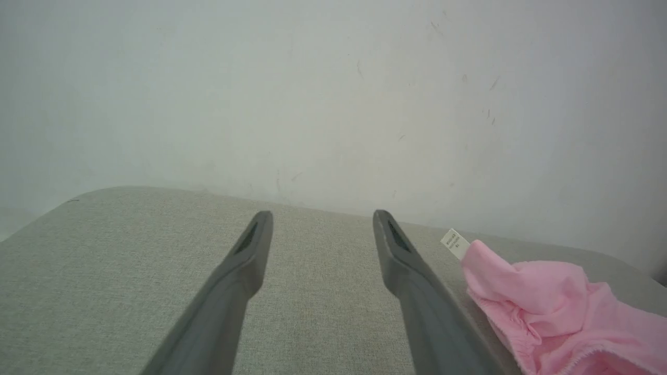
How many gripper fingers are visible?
There are two gripper fingers visible.
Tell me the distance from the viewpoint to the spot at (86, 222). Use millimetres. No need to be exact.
305 mm
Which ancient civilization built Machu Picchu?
Machu Picchu was built by the Inca civilization, in the 15th century.
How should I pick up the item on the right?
Pinch a raised fold of the pink cloth and lift it gently.
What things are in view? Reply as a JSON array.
["pink cloth", "small white tag", "grey fabric-like surface", "pale wall", "gripper fingers"]
